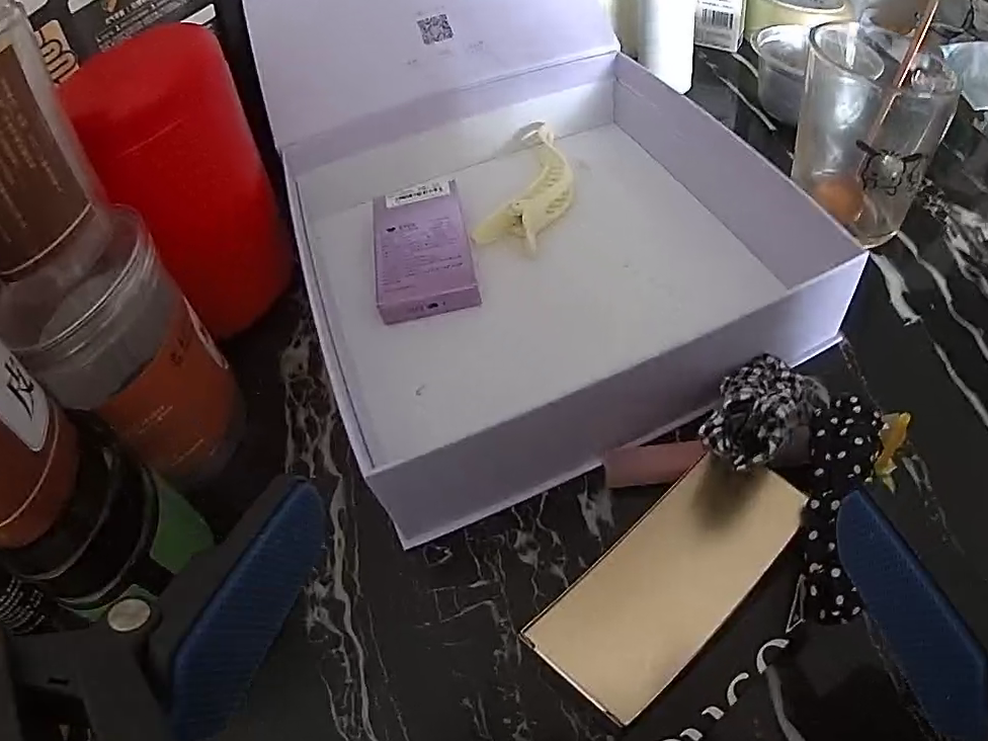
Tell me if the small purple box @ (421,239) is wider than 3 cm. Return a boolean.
True
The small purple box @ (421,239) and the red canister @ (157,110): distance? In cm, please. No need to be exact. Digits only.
15
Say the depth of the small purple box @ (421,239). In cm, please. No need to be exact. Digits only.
32
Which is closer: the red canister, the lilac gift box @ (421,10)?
red canister
